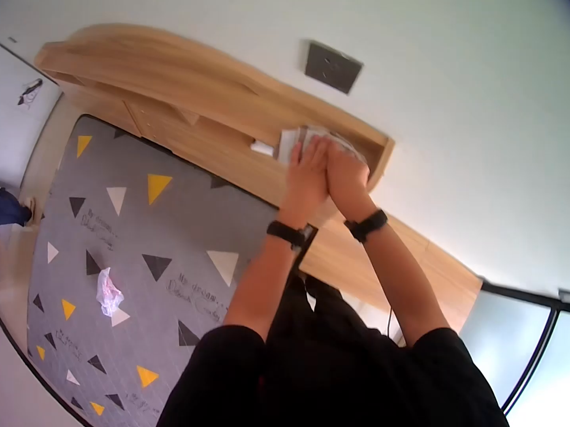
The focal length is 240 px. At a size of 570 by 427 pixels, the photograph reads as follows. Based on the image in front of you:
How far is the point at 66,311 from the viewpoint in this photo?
86.3cm

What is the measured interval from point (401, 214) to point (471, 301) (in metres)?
0.581

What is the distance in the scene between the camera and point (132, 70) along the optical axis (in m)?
0.501

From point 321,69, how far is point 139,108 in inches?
26.02

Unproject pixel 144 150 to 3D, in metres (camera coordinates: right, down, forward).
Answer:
(-0.628, -0.295, 0.942)

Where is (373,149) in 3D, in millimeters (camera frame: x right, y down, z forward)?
(176, -129, 447)

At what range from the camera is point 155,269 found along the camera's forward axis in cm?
92.4

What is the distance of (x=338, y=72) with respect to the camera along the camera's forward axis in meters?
0.332

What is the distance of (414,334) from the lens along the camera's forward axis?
0.270 meters

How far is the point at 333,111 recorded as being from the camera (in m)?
0.430

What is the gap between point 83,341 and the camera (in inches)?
33.92

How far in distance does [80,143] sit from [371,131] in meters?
1.383

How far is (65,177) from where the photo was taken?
92.3cm

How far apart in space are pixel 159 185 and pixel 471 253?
4.672 ft

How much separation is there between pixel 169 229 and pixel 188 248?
0.119 metres

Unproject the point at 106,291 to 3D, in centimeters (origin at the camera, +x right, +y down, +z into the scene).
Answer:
(-79.9, 34.0, 83.4)

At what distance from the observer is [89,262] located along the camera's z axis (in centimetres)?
91.0

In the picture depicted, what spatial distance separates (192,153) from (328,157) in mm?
565
